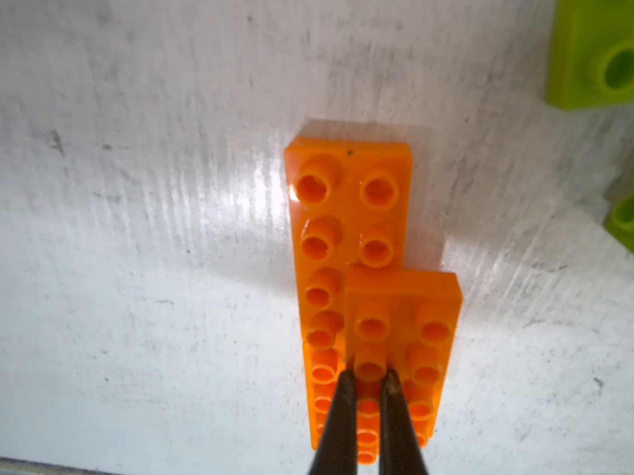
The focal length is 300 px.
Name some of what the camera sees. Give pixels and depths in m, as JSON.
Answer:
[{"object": "shorter orange brick", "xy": [402, 309], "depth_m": 0.081}]

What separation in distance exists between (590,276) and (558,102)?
0.205 ft

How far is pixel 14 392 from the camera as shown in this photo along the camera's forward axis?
16.5 cm

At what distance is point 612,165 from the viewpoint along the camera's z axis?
7.2cm

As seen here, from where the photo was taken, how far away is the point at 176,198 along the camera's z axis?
10.2 centimetres

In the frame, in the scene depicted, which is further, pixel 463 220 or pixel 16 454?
pixel 16 454

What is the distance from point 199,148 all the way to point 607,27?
102 mm

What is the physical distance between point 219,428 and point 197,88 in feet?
0.471

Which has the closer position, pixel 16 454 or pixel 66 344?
pixel 66 344

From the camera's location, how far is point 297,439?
0.157 meters

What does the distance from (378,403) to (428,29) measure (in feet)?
0.322

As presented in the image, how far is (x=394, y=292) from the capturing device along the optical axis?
0.080 meters

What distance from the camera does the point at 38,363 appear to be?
0.499 feet

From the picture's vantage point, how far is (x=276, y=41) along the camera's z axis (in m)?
0.076

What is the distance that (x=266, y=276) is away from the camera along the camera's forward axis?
112 mm

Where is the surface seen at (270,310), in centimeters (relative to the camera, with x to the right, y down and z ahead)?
(-1.6, 2.5, 11.9)

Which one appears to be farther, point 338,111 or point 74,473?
point 74,473

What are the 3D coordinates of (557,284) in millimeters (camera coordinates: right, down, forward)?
(83, 15, 94)
